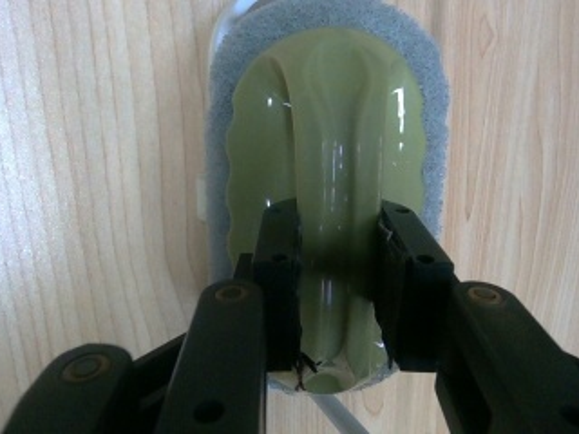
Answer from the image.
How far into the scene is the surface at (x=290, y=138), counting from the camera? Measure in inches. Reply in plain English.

Seen from the camera, the surface at (x=290, y=138) lies at a depth of 3.8 in.

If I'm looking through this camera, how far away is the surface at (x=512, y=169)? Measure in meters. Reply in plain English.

The distance between the lens and the surface at (x=512, y=169) is 0.241 m.

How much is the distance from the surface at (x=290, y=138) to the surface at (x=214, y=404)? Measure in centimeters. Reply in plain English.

The 3D distance between the surface at (x=290, y=138) and the surface at (x=214, y=404) comes to 6.4 cm.

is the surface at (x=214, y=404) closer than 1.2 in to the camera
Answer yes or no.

no

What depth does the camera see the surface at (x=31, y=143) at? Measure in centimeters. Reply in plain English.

From the lens, the surface at (x=31, y=143) is about 13.4 cm away.

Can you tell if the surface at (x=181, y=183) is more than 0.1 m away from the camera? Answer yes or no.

yes

